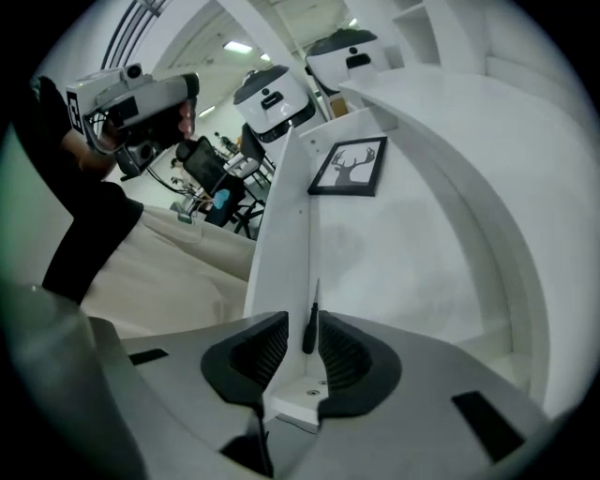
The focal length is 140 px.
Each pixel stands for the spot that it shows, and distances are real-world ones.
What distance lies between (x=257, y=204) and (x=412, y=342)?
6.179ft

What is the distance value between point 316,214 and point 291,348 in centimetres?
24.0

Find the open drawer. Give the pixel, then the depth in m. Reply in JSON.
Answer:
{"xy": [393, 272], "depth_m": 0.179}

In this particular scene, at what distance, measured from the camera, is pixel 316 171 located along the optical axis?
1.222 ft

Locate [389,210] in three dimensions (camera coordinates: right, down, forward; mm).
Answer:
(154, -54, 225)

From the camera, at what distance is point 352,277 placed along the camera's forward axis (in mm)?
202

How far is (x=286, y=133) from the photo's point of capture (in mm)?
1024

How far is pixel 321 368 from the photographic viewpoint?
156 mm

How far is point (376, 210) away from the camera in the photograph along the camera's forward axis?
0.236 meters

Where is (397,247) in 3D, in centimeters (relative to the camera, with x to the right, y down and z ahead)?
(14.6, 0.9, 19.2)

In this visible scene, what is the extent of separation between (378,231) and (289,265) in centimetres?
15.4

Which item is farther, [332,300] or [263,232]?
[332,300]

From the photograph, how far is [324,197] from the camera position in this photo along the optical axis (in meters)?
0.303

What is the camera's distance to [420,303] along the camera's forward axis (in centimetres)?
14.5

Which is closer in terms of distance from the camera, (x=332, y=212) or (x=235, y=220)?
(x=332, y=212)

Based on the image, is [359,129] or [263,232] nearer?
[263,232]

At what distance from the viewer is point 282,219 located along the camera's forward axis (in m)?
0.203

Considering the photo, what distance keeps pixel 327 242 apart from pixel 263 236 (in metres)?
0.126
